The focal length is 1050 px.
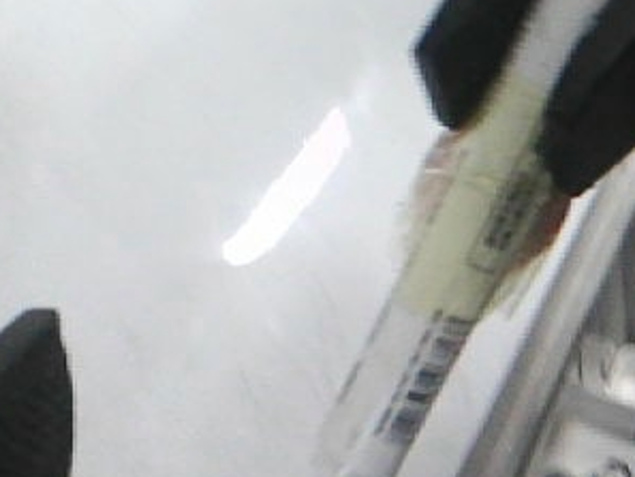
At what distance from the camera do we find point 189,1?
0.381 metres

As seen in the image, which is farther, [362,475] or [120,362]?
[120,362]

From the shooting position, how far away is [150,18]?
36.8cm

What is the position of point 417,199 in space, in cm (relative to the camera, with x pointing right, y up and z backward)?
(1.7, 0.7, -18.2)

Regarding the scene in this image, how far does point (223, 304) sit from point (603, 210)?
201 millimetres

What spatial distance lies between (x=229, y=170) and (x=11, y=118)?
0.075 meters

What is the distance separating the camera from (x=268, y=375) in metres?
0.341

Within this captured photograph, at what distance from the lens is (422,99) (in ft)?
1.414

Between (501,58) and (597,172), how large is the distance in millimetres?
23

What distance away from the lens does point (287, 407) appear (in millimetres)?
340

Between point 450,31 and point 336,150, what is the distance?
233 mm

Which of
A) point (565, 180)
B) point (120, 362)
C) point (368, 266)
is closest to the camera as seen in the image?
point (565, 180)

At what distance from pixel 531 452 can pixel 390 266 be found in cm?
8.0

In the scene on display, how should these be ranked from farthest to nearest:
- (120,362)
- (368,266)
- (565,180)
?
(368,266) > (120,362) > (565,180)

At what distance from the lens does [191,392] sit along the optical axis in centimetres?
32.3

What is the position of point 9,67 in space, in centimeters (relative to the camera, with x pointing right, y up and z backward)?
(-9.6, 5.4, -33.0)

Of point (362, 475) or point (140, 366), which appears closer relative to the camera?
point (362, 475)

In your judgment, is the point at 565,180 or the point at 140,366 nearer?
the point at 565,180

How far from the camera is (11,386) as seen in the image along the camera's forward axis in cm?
9.7

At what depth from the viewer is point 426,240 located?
0.572 feet

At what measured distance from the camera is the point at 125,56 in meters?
0.356

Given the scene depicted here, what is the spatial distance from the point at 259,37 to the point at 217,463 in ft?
0.519

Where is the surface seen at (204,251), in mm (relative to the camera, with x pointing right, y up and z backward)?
(-36, -4, -345)
